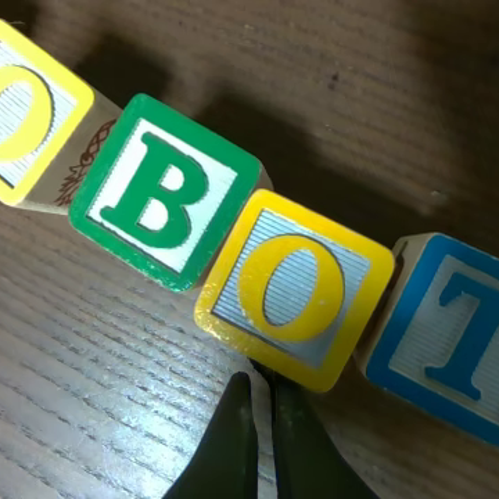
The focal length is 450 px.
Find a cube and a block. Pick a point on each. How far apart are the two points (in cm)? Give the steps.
Cube: at (171, 180), depth: about 8.7 cm
Block: at (298, 279), depth: about 8.4 cm
Offset in the image plane: about 3.1 cm
Depth offset = 8.7 - 8.4 = 0.3 cm
Total distance = sqrt(offset in the image plane^2 + depth offset^2) = sqrt(3.1^2 + 0.3^2) = 3.1 cm
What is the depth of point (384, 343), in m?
0.08
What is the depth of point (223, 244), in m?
0.09
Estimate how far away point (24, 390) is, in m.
0.12
